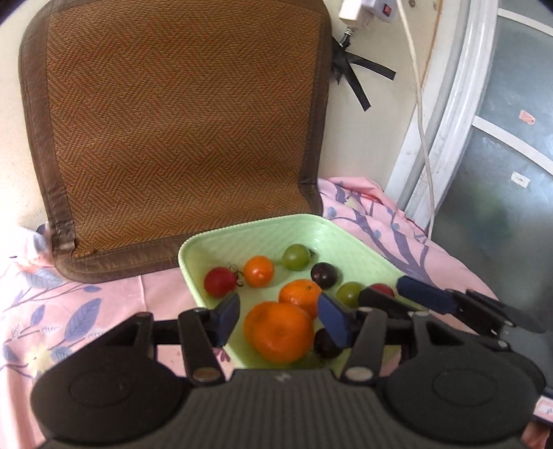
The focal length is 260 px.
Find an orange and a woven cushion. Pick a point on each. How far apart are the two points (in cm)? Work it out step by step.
Orange: pixel (258, 270), depth ≈ 23.1 cm
Woven cushion: pixel (175, 120), depth ≈ 24.1 cm
Difference across the image ≈ 18.2 cm
Depth difference = 24.1 − 23.1 = 1.0 cm
Total distance = √(difference across the image² + depth difference²) = √(18.2² + 1.0²) = 18.2 cm
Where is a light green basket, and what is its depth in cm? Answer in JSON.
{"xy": [231, 245], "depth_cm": 23.7}
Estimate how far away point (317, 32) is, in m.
0.25
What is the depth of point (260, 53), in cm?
23.8
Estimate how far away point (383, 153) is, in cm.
48.4
